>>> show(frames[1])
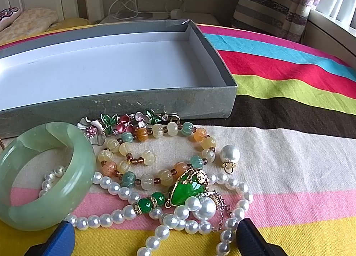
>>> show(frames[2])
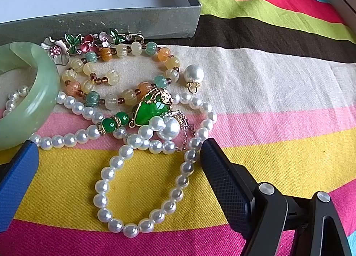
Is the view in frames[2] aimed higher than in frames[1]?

no

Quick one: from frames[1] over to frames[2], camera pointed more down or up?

down

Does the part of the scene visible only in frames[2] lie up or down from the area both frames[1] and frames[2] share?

down

